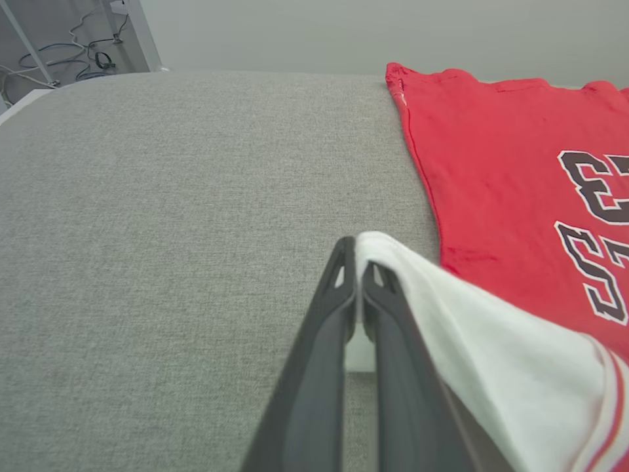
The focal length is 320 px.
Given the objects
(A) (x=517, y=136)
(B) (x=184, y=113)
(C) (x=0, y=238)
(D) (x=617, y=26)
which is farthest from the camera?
(D) (x=617, y=26)

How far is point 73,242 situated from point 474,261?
0.832ft

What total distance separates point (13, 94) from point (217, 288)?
1428mm

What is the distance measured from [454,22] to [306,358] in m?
0.637

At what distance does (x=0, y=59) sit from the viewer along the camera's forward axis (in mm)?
1284

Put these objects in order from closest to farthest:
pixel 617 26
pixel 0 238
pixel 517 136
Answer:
1. pixel 0 238
2. pixel 517 136
3. pixel 617 26

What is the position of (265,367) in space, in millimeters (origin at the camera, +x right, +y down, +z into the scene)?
(-24, 66, 165)

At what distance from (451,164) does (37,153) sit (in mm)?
347

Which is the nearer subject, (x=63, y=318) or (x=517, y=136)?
(x=63, y=318)

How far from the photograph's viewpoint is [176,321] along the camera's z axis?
18.0cm

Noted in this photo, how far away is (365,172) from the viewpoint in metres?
0.243

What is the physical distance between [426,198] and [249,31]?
0.523 m

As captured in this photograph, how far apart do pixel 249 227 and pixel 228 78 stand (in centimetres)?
23.5

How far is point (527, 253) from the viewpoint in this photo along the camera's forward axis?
0.632 feet

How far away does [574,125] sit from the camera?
0.285 metres

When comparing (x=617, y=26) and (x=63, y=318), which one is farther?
(x=617, y=26)

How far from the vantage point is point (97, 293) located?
19.2 cm

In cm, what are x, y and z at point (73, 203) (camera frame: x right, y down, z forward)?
(-16.9, -2.3, 23.7)

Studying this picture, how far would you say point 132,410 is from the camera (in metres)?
0.157

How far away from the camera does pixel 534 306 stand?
6.74 inches

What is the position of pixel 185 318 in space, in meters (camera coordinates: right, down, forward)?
(-0.069, 0.044, 0.181)

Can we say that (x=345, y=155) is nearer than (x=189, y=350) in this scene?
No

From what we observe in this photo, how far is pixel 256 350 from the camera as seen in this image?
0.169 metres
